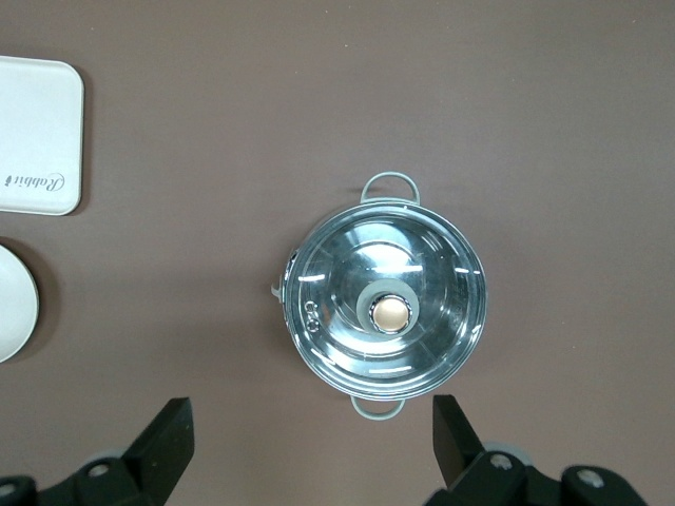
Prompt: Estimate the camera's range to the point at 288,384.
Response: 632 mm or so.

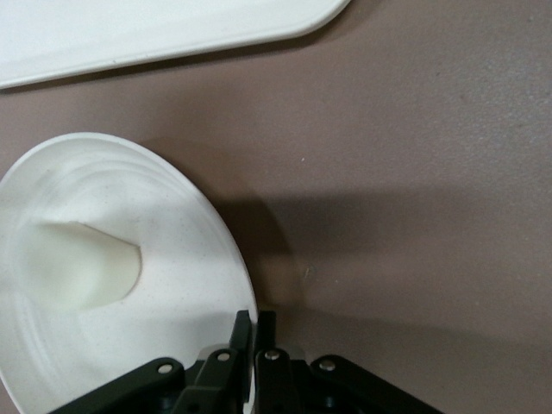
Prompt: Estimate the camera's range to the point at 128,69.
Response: 189 mm or so.

